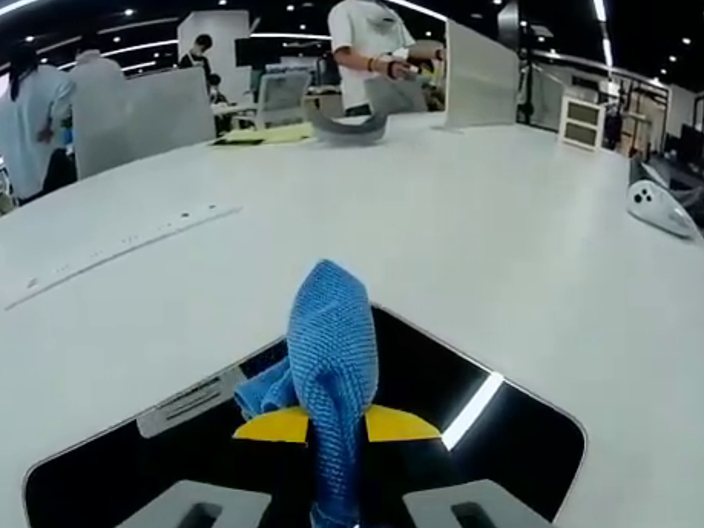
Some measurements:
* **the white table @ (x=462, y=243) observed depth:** 27.6 cm
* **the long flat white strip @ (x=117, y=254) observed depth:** 26.3 cm
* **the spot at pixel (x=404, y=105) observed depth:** 144.5 cm
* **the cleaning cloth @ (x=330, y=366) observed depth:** 10.4 cm
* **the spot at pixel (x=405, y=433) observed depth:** 8.4 cm
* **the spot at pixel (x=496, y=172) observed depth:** 49.6 cm
